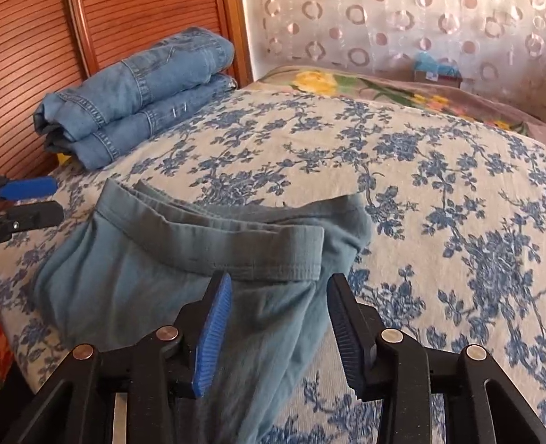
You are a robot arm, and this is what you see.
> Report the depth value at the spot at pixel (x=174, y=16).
87.3 cm.
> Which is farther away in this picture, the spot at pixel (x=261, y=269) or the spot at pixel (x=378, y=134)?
The spot at pixel (x=378, y=134).
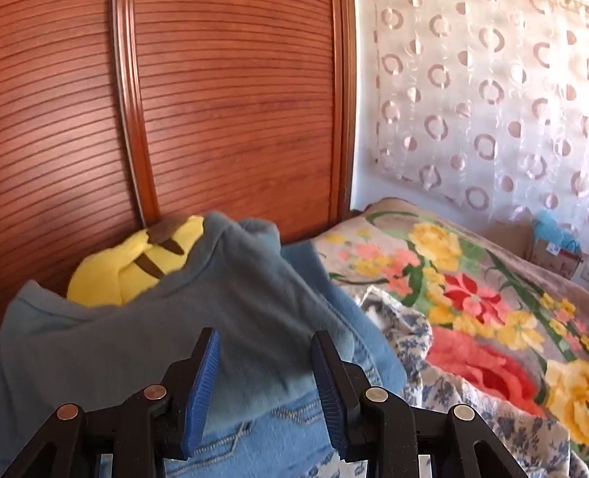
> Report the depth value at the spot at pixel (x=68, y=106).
43.2 cm.
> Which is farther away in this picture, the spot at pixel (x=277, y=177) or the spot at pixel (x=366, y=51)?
The spot at pixel (x=366, y=51).
